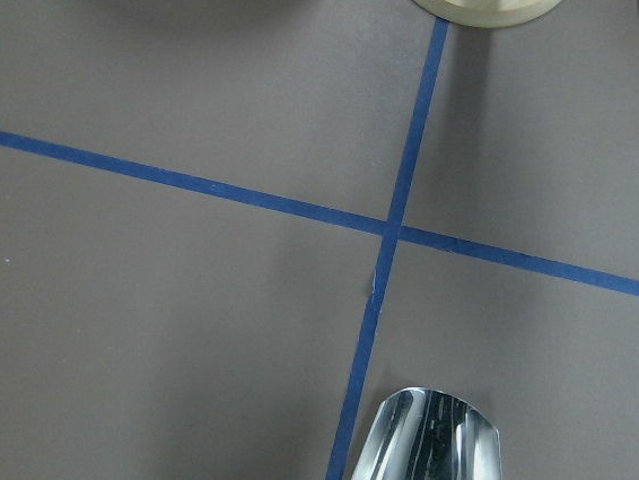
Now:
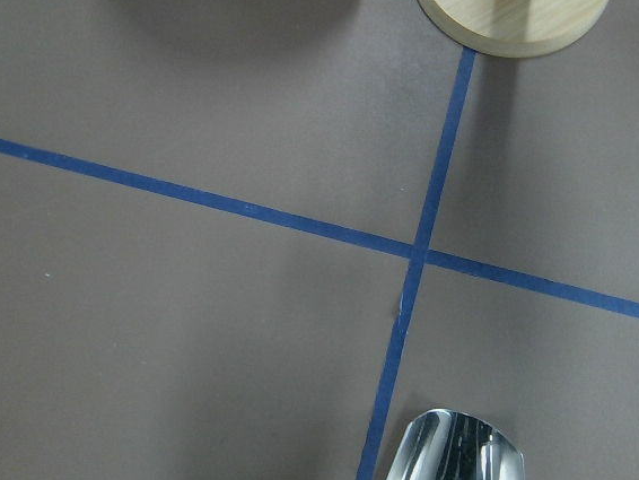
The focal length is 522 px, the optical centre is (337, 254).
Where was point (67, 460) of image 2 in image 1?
[32, 448]
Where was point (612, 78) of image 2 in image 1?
[588, 47]
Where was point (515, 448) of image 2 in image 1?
[491, 425]
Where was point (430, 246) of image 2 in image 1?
[404, 222]
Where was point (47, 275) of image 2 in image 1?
[9, 259]
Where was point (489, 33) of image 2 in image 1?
[462, 2]
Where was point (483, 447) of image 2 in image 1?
[459, 426]
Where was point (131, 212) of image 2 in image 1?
[94, 193]
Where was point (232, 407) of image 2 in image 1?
[201, 390]
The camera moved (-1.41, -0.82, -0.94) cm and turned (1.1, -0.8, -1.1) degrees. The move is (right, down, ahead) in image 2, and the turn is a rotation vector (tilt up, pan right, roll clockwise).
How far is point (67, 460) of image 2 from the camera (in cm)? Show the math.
Match in image 1: (32, 448)
Lens distortion: small
With the camera's turn undone = (32, 448) rotated by (-1.1, 0.8, 1.1) degrees = (36, 452)
Parallax in x = 36 - 67 = -31 px
Pixels from centre = 36 - 337 = -301 px
Depth = (focal length × move right - pixels from centre × move ahead) / parallax = (522 × (-1.41) - (-301) × (-0.94)) / (-31) = (-736.02 - 282.94) / (-31) = -1018.96 / (-31) = 32.9 cm
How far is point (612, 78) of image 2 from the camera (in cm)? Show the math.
Match in image 1: (588, 47)
Lens distortion: small
With the camera's turn undone = (588, 47) rotated by (-1.1, 0.8, 1.1) degrees = (599, 62)
Parallax in y = 62 - 78 = -16 px
Pixels from centre = 62 - 254 = -192 px
Depth = (focal length × move down - pixels from centre × move ahead) / parallax = (522 × (-0.82) - (-192) × (-0.94)) / (-16) = (-428.04 - 180.48) / (-16) = -608.52 / (-16) = 38.0 cm
